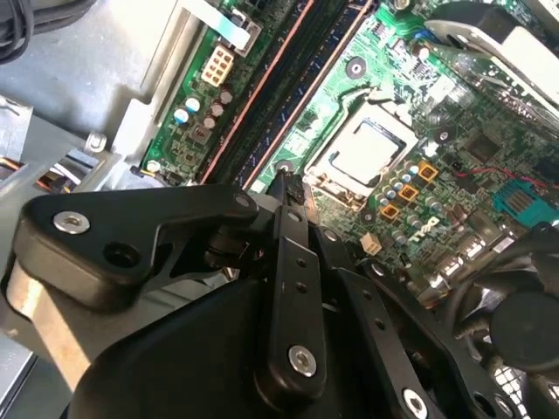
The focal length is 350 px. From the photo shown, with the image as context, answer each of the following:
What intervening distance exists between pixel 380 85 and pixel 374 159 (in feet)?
0.150

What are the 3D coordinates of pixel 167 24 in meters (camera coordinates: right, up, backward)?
(-0.063, 0.105, -0.195)

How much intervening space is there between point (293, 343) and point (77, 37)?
21.7 cm

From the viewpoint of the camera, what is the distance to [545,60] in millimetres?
133

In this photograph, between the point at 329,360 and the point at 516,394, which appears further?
the point at 516,394

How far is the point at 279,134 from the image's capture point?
18.4 cm

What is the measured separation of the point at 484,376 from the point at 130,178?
22.8 cm

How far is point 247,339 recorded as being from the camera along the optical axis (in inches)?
2.77

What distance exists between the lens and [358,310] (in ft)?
0.276

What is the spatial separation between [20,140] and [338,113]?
0.171 metres

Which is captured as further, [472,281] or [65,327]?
[472,281]

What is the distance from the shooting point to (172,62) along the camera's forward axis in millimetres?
202

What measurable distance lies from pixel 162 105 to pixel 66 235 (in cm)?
16.6

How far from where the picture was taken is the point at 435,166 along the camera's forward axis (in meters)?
0.235

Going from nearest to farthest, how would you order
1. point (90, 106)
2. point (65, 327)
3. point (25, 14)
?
point (65, 327)
point (25, 14)
point (90, 106)

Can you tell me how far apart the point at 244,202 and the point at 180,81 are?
128 mm

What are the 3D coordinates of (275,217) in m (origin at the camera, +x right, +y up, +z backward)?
(-0.001, -0.003, -0.119)

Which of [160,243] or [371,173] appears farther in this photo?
[371,173]

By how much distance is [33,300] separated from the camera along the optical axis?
0.066 metres

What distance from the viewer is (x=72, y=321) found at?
62 millimetres

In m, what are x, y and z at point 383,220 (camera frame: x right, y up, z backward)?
(0.078, -0.009, -0.259)

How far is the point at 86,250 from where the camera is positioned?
0.213ft

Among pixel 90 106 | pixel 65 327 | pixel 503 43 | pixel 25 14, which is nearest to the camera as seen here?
pixel 65 327
